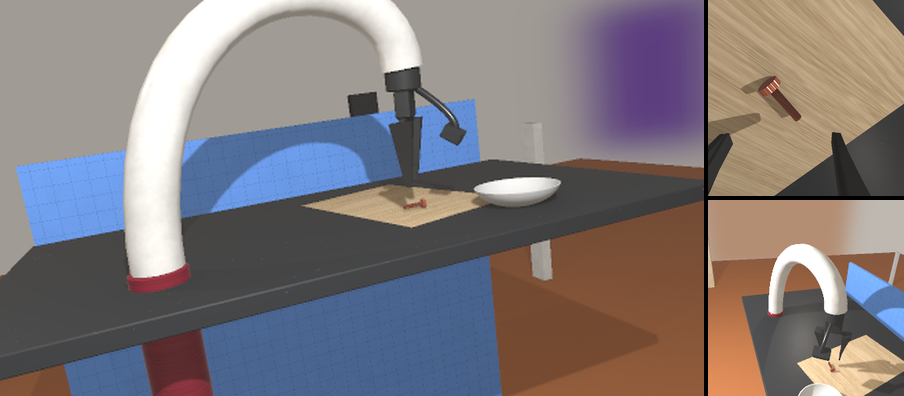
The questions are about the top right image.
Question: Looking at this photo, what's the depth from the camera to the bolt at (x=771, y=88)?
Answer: 5.2 inches

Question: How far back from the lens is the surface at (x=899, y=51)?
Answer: 5.1 inches

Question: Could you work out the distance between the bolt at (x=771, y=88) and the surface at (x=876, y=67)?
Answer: 3.5 inches

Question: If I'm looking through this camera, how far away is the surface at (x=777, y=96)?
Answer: 5.7 inches

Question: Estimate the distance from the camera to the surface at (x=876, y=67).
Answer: 5.4 inches

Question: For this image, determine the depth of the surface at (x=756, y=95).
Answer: 6.3 inches

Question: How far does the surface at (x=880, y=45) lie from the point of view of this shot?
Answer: 5.0 inches

